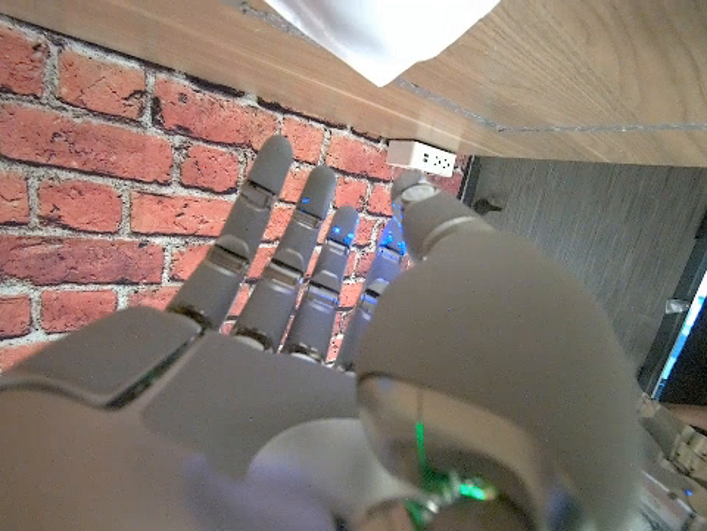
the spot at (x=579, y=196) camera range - 162.9 centimeters.
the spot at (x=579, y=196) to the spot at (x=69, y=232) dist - 189.4 centimeters.
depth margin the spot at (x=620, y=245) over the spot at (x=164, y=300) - 100.4 centimeters.
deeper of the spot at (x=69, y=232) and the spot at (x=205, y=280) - The spot at (x=69, y=232).
